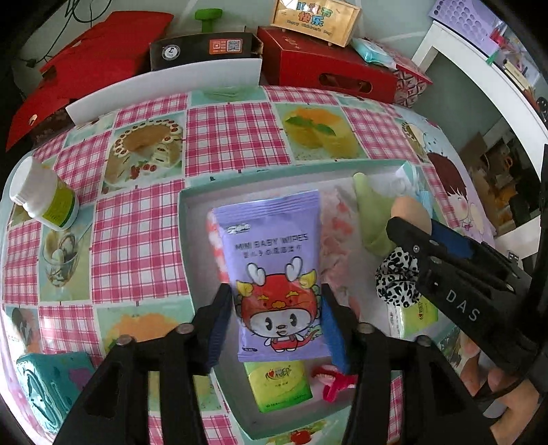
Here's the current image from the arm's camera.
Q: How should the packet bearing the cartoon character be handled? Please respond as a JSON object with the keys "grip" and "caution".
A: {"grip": "Hold the packet gently by its opposite sides", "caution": "Avoid squeezing hard, as the packaging may crumple or tear"}
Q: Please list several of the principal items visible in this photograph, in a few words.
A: Purple packet, tray, tablecloth, white bottle, black gripper
Q: Could you work out the distance between the teal-rimmed white tray at x=260, y=178 and the point at x=409, y=210? Round it. Reply in plain English.
A: The distance from the teal-rimmed white tray at x=260, y=178 to the point at x=409, y=210 is 0.14 meters.
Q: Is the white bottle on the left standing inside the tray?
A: No, the white bottle is on the tablecloth outside the tray.
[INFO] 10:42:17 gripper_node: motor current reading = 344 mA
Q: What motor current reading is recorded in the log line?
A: 344 mA
Q: Need depth of the point at x=409, y=210 from the camera. Round it. Reply in plain English.
A: From the viewpoint of this photo, the point at x=409, y=210 is 0.14 meters away.
Q: Quick one: the teal-rimmed white tray at x=260, y=178 nearer the lens than point x=152, y=367? True or false?
A: false
Q: Estimate, in the real 3D scene, the distance from point x=152, y=367 to point x=102, y=150. Round it. Reply in plain English.
A: The estimated distance from point x=102, y=150 to point x=152, y=367 is 0.29 meters.
